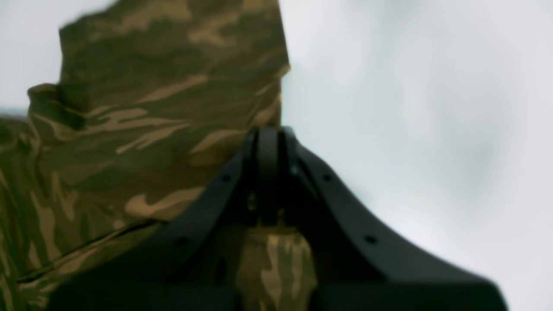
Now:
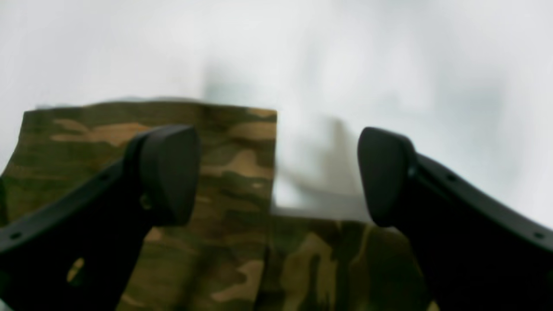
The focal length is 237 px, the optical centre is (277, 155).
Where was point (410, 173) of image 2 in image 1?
on the gripper
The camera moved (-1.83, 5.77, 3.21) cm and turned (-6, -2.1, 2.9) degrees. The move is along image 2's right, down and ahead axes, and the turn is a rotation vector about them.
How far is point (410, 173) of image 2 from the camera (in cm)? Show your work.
Same point in image 1: it moves with the camera, so can't triangulate
Estimated depth ≈ 6.8 cm
